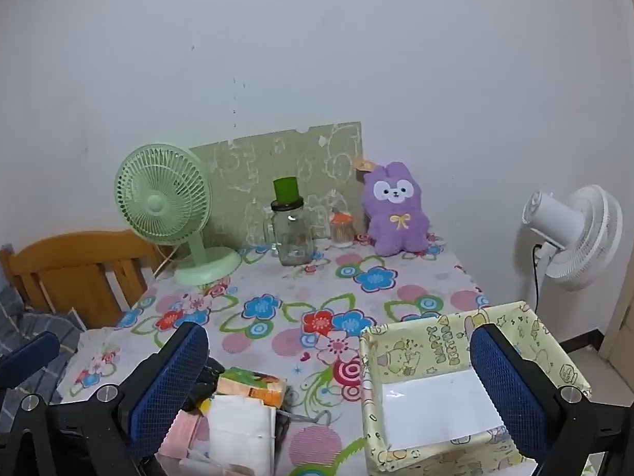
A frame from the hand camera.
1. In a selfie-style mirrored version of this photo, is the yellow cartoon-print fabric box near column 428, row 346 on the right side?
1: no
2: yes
1
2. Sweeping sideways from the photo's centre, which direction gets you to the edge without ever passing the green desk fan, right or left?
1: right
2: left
1
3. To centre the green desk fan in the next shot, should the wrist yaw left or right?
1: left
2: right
1
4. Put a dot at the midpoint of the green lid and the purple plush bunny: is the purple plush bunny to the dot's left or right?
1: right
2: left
1
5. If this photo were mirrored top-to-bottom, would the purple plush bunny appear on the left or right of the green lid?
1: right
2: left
1
